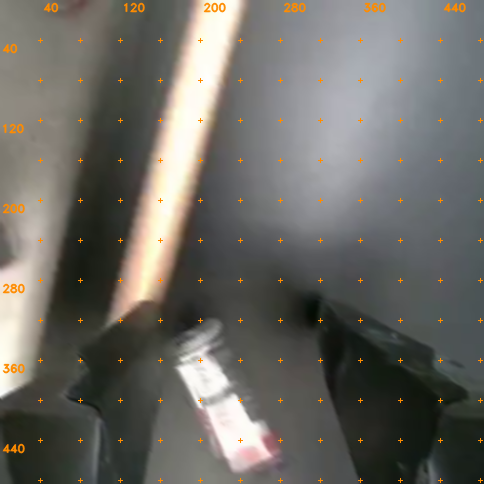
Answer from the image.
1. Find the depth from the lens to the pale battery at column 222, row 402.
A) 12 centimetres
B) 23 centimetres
A) 12 centimetres
